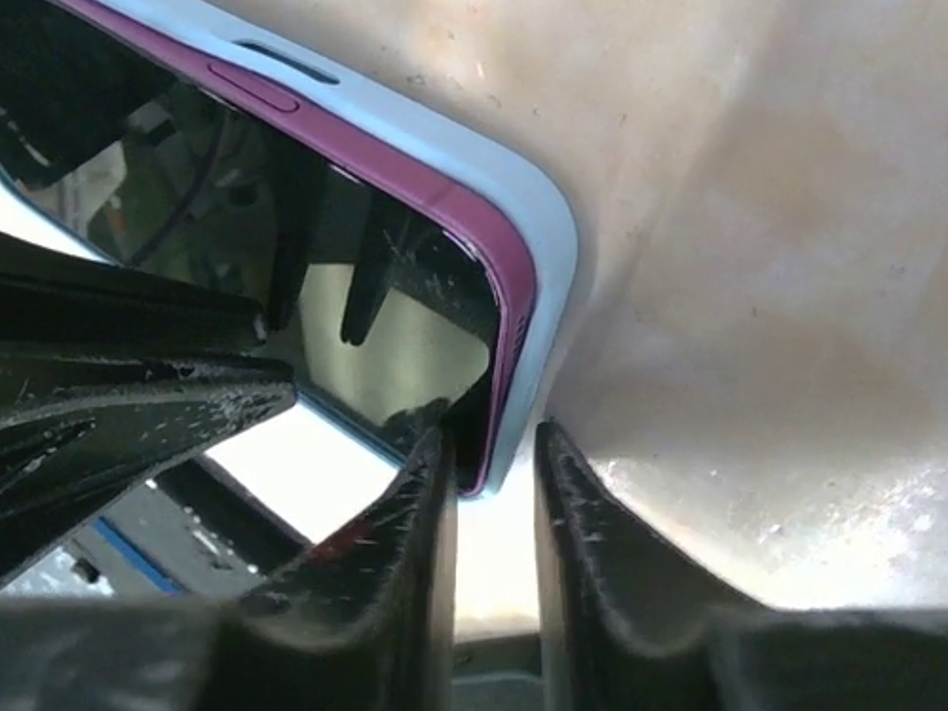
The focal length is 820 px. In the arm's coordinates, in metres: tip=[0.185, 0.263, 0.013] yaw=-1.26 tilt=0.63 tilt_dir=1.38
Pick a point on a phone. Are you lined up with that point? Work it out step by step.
Phone: at (213, 179)
Where the gripper would land if lowered vertically: (502, 436)
Offset right in the image ≈ -0.055 m
Offset up in the image ≈ 0.040 m
Image right, in the arm's axes = (cos(yaw), sin(yaw)) = (cos(-1.26), sin(-1.26)) = (0.306, -0.952)
Image up, in the arm's axes = (-sin(yaw), cos(yaw)) = (0.952, 0.306)
Move = offset right · image right + offset up · image up = -0.055 · (0.306, -0.952) + 0.040 · (0.952, 0.306) = (0.021, 0.065) m
Target = tip + move = (0.185, 0.263) + (0.021, 0.065) = (0.206, 0.328) m
Length of the move = √(0.021² + 0.065²) = 0.068 m
Lined up (within 0.02 m)? 0.068 ≥ 0.02, so no
